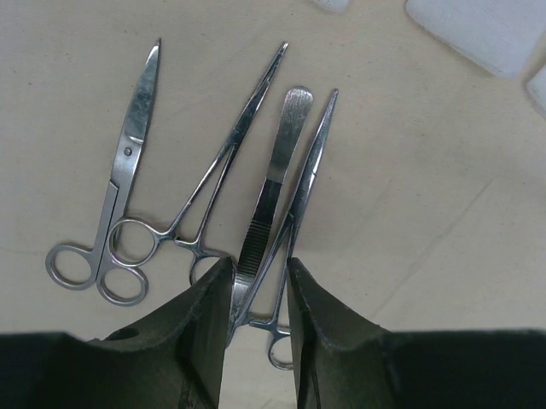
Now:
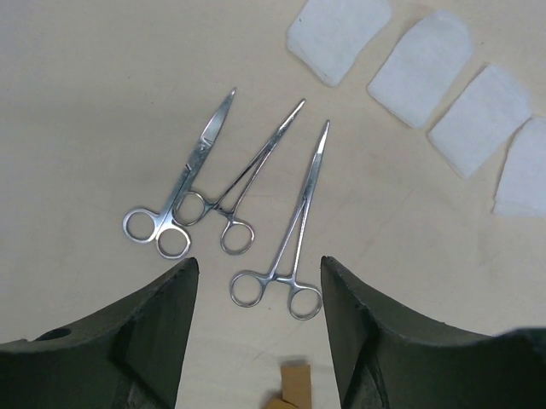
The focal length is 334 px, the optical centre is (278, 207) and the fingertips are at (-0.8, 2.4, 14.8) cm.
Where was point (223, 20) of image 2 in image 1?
out of view
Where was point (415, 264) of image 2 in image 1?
[487, 291]
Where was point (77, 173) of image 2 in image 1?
out of view
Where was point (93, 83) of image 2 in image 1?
out of view
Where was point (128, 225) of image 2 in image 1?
[55, 267]
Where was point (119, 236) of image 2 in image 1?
[47, 281]
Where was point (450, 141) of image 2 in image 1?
out of view
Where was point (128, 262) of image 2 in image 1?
[71, 311]
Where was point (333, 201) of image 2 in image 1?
[353, 213]
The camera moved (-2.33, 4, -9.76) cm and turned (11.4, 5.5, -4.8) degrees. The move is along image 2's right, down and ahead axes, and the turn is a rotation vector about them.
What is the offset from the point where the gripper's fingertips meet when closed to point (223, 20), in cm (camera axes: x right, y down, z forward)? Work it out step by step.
In image 1: out of view, so can't triangulate
Estimated depth: about 21.8 cm
Right of the camera: about -3.6 cm
Down from the camera: about -12.4 cm
From the fingertips = (right, down, depth) - fingertips = (-3.6, -12.4, 21.8) - (-0.8, 2.4, 14.8) = (-2.8, -14.8, 7.0) cm
Between the fingers? no
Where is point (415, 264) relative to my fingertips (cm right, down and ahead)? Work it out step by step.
In image 1: (487, 291)
Lens distortion: small
Without the rotation = (487, 291) rotated by (-11.4, -5.5, 4.8) degrees = (448, 376)
Disparity in y = 376 - 264 = 112 px
Pixels from centre = 376 - 207 = 169 px
Depth = (focal length * move down - pixels from centre * move ahead) / disparity = (334 * 4 - 169 * (-9.76)) / 112 = (1336 - (-1649.44)) / 112 = 2985.44 / 112 = 26.7 cm
Right of the camera = (x - centre x) * depth / focal length = (415 - 278) * 26.7 / 334 = 11.0 cm
Down from the camera = (y - centre y) * depth / focal length = (264 - 207) * 26.7 / 334 = 4.6 cm
From the fingertips = (right, down, depth) - fingertips = (11.0, 4.6, 26.7) - (-0.8, 2.4, 14.8) = (11.8, 2.2, 11.9) cm
Between the fingers? no
